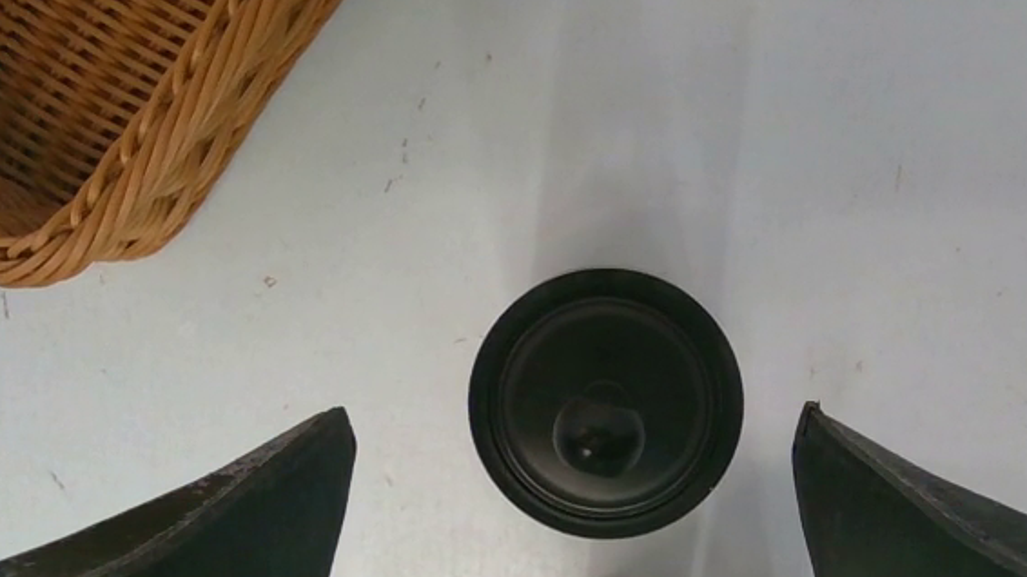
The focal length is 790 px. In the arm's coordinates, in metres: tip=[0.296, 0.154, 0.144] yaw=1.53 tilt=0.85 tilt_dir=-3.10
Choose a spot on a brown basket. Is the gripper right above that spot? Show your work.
Brown basket: at (49, 48)
Where the gripper would land: (569, 431)
Error right in the picture ≈ -0.200 m
Error up in the picture ≈ 0.116 m
Picture right, in the arm's axes = (cos(yaw), sin(yaw)) = (cos(1.53), sin(1.53)) = (0.041, 0.999)
Picture up, in the arm's axes = (-sin(yaw), cos(yaw)) = (-0.999, 0.041)
Move = error right × picture right + error up × picture up = -0.200 × (0.041, 0.999) + 0.116 × (-0.999, 0.041) = (-0.124, -0.195) m
Goal = tip + move = (0.296, 0.154) + (-0.124, -0.195) = (0.172, -0.041) m
Distance to move = √((-0.124)² + (-0.195)²) = 0.231 m
Lined up (within 0.02 m)? 0.231 ≥ 0.02, so no
